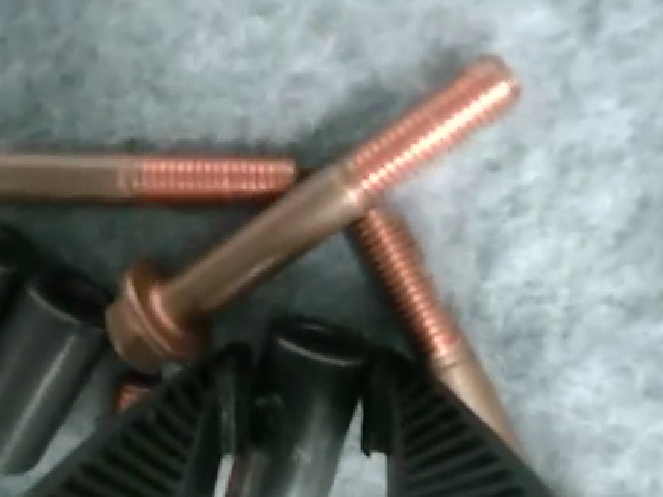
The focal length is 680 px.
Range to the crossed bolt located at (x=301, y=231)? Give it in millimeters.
approx. 116 millimeters
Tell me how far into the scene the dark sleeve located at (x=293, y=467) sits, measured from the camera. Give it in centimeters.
approx. 11.4 centimeters
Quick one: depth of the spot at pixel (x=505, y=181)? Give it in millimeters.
approx. 121 millimeters
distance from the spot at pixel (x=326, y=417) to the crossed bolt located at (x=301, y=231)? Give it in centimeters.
approx. 3.1 centimeters
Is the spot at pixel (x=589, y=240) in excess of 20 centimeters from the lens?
no
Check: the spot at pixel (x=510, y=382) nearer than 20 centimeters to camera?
yes
